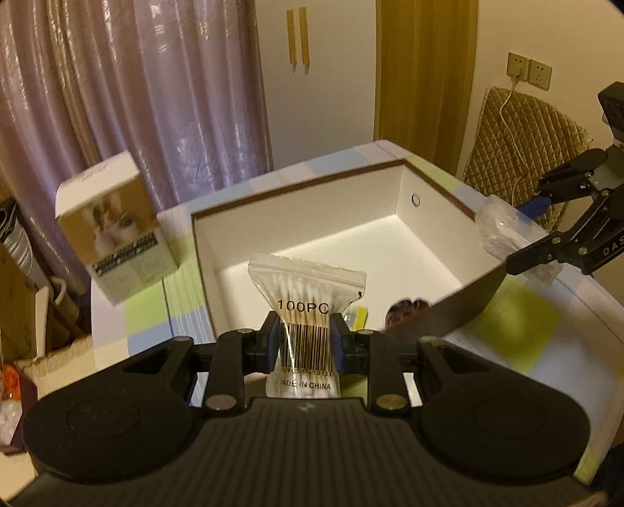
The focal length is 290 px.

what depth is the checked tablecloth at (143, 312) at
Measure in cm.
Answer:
38.1
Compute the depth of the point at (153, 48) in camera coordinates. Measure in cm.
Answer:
90.0
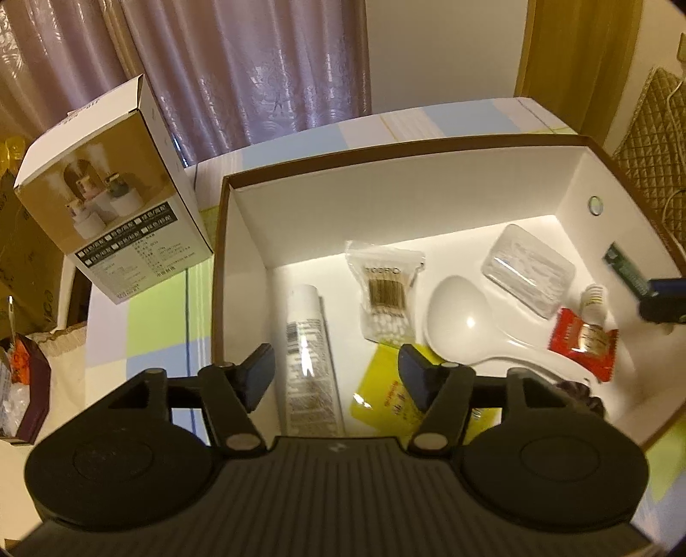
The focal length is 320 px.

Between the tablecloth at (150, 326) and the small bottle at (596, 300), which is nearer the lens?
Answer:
small bottle
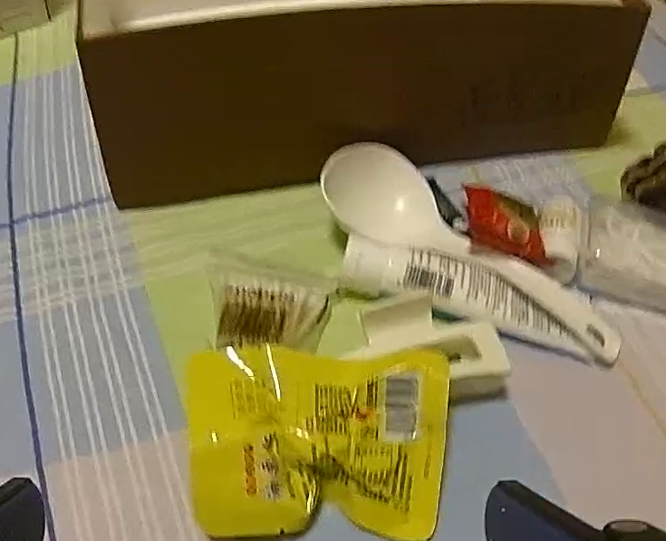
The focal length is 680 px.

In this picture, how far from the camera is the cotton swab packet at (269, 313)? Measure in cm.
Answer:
31.4
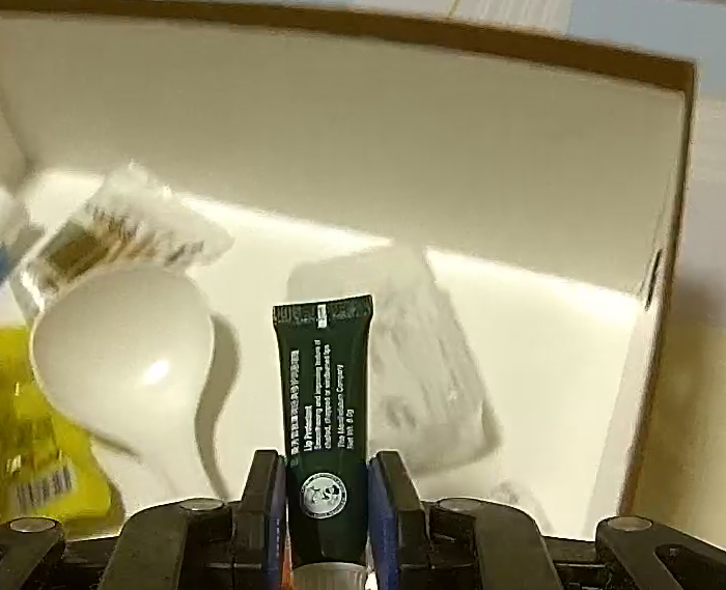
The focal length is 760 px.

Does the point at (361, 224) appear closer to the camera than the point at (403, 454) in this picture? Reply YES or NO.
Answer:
NO
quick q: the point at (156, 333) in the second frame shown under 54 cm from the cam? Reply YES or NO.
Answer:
YES
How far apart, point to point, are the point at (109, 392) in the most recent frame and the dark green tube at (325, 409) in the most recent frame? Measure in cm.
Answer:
19.2
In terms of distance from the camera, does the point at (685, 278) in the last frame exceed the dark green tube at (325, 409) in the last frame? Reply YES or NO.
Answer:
YES
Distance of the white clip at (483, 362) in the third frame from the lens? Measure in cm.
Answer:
29.7
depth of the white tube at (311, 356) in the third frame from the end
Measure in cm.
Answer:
23.0
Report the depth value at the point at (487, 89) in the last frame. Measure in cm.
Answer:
26.2
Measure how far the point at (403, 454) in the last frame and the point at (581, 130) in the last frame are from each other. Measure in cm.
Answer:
12.6
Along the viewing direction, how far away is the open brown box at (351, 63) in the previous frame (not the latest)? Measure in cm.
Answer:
35.7
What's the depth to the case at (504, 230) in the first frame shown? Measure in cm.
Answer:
20.1
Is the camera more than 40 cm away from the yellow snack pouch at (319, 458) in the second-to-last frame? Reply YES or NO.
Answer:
NO
